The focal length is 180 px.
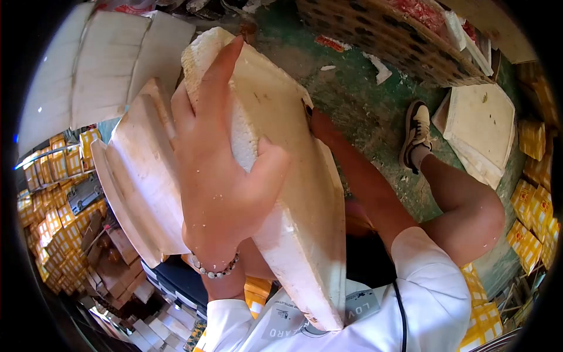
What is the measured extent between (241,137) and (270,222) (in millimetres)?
75

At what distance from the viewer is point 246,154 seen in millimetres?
135

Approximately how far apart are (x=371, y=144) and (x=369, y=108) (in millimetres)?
147

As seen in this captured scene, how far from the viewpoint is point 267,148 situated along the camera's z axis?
0.12 meters

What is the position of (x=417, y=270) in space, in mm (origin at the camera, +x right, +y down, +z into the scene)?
(199, 146, 203)

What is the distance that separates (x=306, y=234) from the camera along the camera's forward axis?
27.6cm

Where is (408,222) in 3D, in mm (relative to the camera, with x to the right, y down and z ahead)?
(230, 88, 289)

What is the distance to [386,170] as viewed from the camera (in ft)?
2.27

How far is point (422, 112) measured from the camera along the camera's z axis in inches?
19.87

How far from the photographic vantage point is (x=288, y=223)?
150mm

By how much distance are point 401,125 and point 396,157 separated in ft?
0.45

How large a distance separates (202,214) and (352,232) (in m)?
0.57

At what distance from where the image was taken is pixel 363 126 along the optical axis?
2.127ft

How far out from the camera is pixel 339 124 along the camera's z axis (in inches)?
26.04

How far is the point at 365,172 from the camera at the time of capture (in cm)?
40.6

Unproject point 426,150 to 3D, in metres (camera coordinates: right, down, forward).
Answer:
(0.474, -0.094, 0.494)
